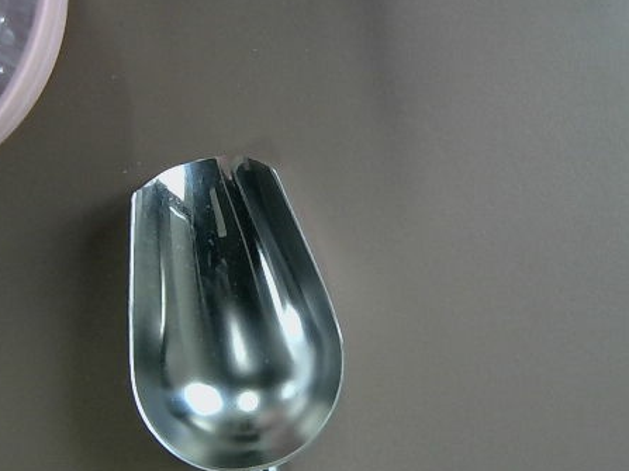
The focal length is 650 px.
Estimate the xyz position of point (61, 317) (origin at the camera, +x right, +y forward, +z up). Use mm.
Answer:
(-130, 335, -42)

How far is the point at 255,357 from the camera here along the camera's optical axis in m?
0.315

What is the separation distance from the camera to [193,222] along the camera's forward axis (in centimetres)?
31.9

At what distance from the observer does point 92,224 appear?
333 millimetres

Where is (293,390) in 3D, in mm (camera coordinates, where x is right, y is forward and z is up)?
(-10, 315, -75)

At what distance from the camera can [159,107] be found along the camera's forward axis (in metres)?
0.330

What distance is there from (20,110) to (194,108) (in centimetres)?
9.3

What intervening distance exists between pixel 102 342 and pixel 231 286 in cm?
7.9

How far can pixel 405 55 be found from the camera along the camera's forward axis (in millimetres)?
334

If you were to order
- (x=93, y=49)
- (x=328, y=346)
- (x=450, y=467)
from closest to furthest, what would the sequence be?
1. (x=328, y=346)
2. (x=93, y=49)
3. (x=450, y=467)

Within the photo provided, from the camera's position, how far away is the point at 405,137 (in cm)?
33.6

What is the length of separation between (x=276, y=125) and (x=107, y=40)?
9.4 cm

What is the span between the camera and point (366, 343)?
343mm

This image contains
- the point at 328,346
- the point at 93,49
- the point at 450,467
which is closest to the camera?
the point at 328,346

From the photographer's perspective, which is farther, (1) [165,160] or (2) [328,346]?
(1) [165,160]

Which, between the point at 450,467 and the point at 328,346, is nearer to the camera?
the point at 328,346

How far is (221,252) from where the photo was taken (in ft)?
1.042

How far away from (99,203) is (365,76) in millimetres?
150

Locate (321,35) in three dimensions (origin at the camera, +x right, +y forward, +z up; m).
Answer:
(0.004, 0.331, 0.102)

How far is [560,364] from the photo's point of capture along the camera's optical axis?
0.348 m

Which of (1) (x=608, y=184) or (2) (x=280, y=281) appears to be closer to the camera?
(2) (x=280, y=281)

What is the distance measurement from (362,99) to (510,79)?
0.254ft

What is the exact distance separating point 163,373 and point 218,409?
0.105 feet
